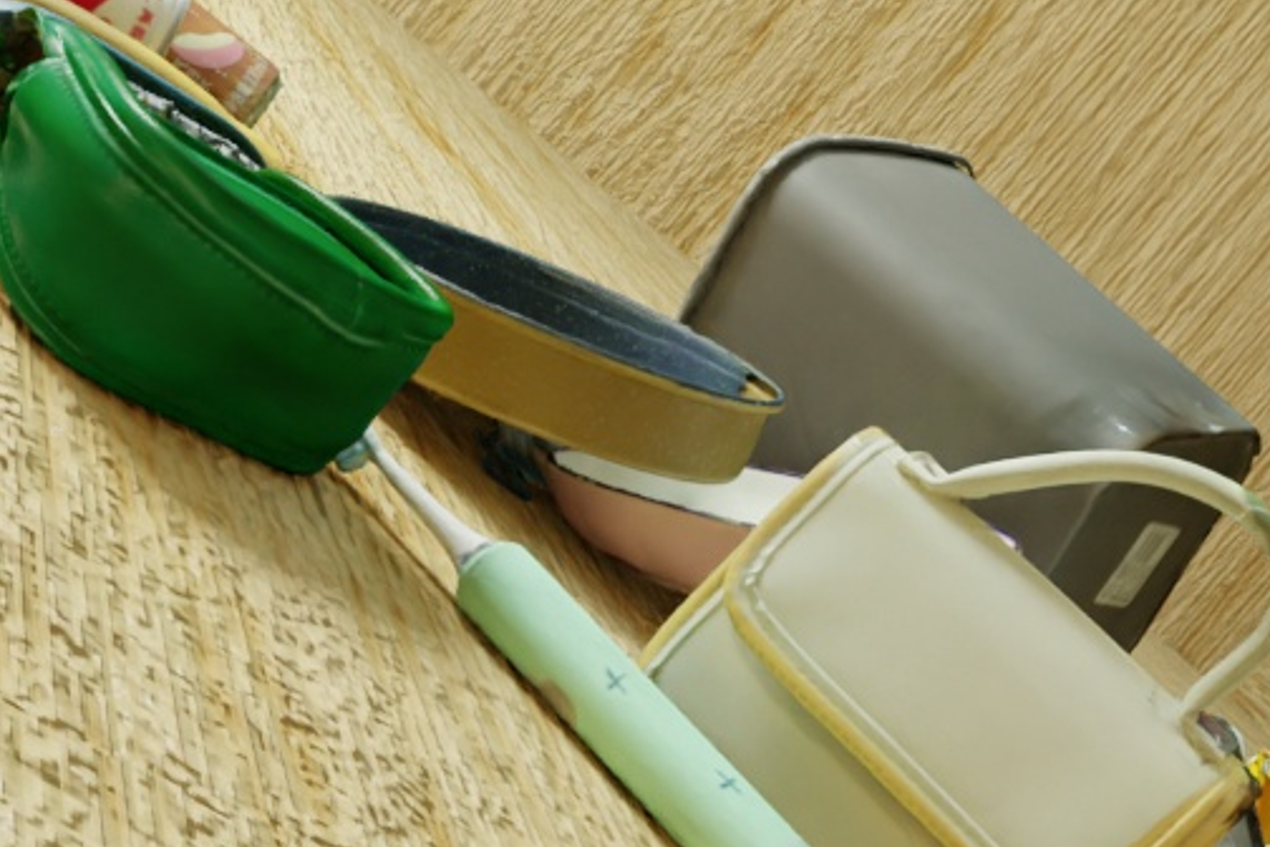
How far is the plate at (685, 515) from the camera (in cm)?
92.3
